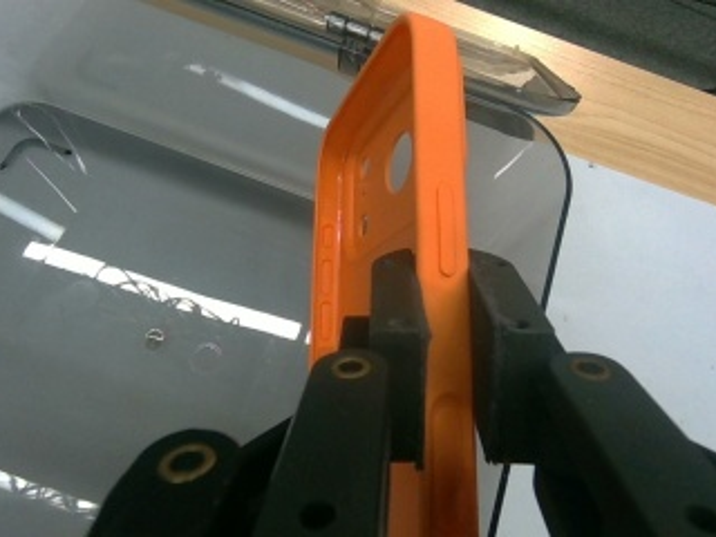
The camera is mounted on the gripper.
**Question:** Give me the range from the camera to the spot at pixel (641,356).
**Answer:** 0.213m

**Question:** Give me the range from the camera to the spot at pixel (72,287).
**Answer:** 0.203m

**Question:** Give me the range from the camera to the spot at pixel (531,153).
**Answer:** 0.245m

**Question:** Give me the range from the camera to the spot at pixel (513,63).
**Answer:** 0.257m

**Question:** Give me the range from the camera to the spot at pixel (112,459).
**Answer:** 0.184m

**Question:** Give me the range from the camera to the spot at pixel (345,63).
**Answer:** 0.142m

